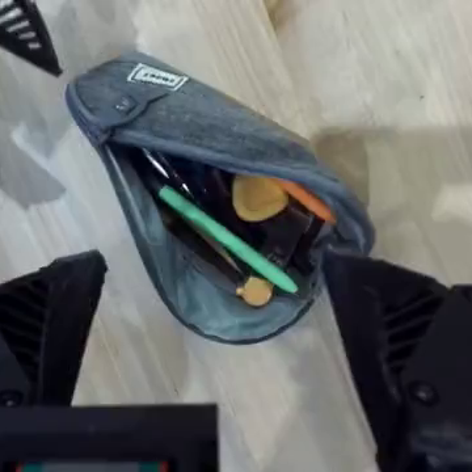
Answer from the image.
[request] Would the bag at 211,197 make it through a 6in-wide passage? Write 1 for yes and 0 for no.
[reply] 1
